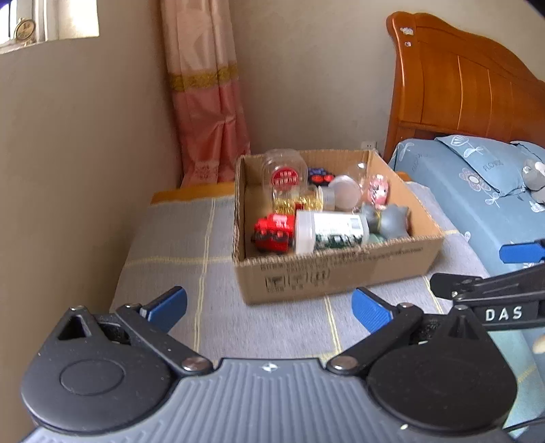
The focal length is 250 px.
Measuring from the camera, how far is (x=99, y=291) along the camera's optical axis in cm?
34.8

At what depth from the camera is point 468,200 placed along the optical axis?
62.3 centimetres

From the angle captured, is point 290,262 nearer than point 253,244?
Yes

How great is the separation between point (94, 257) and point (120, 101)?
1.070ft

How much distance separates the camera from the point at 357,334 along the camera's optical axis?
25.5 centimetres

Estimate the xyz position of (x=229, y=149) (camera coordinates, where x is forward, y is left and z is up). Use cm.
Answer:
(82.6, 13.9, 27.1)

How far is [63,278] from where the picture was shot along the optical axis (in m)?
0.262

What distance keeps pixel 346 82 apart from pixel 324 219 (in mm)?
994

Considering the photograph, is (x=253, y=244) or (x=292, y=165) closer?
(x=253, y=244)

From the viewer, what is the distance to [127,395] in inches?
1.67

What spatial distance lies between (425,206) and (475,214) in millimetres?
346

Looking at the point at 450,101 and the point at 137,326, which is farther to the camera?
the point at 450,101

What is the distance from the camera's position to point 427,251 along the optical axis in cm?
26.4

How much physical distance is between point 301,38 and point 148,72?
0.667m

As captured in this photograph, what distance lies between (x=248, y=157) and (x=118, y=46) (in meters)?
0.401

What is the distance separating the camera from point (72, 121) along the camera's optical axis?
27.7 cm

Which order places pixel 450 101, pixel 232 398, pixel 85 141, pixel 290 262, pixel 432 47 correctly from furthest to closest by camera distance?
pixel 450 101 > pixel 432 47 > pixel 85 141 > pixel 290 262 > pixel 232 398

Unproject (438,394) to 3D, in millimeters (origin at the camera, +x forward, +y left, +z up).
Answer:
(40, -40, -39)

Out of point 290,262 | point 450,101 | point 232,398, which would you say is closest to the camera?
point 232,398

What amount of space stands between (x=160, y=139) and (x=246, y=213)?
0.472 metres

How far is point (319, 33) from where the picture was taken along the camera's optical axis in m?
0.826

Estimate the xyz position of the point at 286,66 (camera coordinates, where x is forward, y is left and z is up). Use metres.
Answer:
(0.922, -0.069, 0.693)

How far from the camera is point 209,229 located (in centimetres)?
39.3
